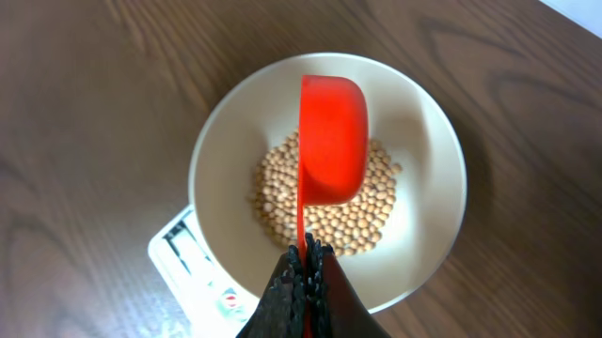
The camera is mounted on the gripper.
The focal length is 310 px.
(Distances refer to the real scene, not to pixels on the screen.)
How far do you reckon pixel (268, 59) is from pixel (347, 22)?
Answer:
0.097 meters
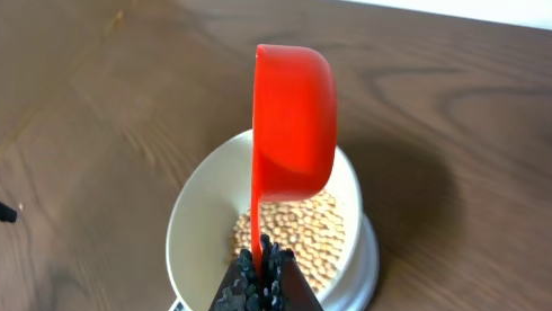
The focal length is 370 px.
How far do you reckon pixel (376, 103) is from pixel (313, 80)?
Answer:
0.318 meters
